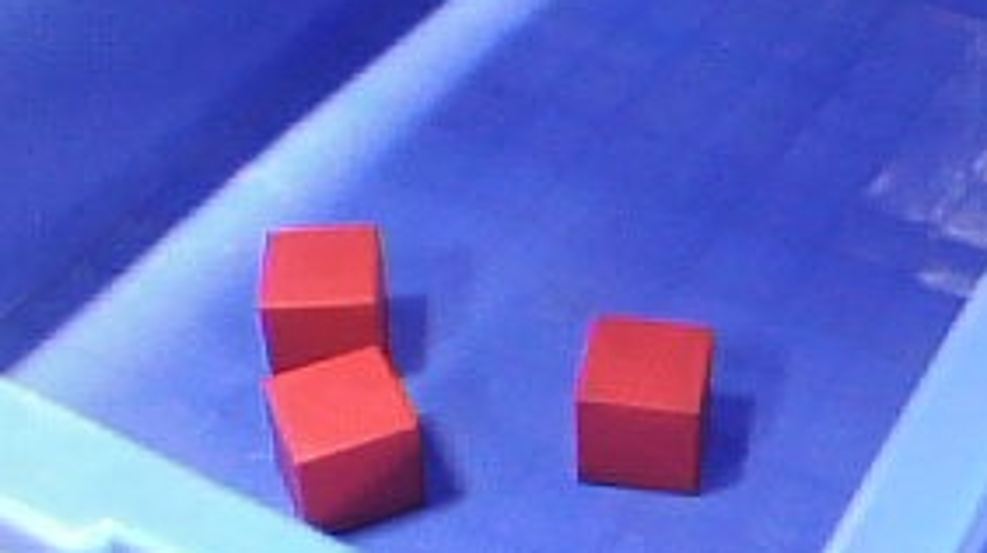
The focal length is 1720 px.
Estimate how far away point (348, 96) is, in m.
0.65
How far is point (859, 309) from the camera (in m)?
0.55
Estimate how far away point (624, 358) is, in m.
0.49
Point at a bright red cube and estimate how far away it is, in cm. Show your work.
Location: (323, 295)
Edges: (259, 302), (384, 289)
Size in pixels = √((384 - 259)² + (302 - 289)²) = 126 px
Physical size ≈ 3.7 cm
Distance = focal length × physical size / size in pixels = 1720 × 3.7 / 126 = 50.5 cm
